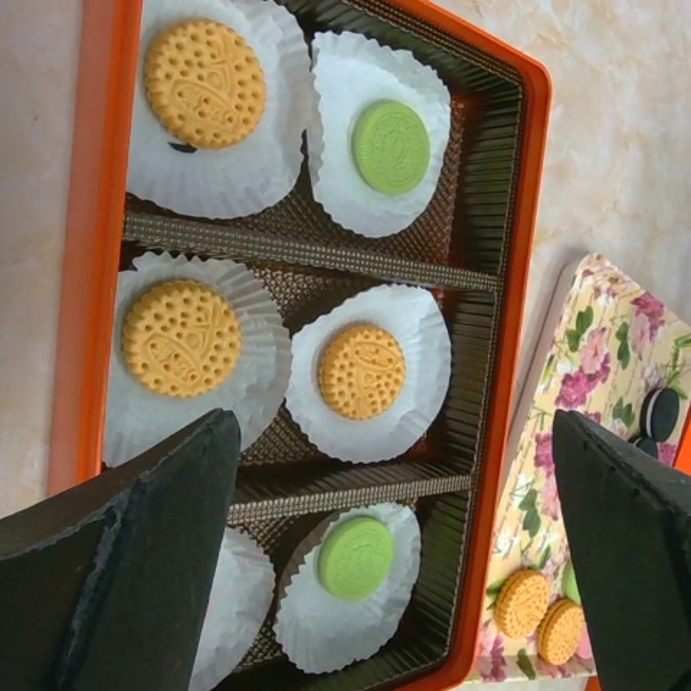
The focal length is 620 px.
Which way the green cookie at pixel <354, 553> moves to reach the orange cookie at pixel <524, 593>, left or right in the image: right.
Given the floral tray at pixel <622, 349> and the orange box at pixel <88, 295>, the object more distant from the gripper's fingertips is the floral tray.
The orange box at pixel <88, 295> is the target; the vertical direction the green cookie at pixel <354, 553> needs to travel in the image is up.
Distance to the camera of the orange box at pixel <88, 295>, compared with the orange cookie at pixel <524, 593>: closer.
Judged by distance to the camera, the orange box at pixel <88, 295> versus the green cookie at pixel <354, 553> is closer.
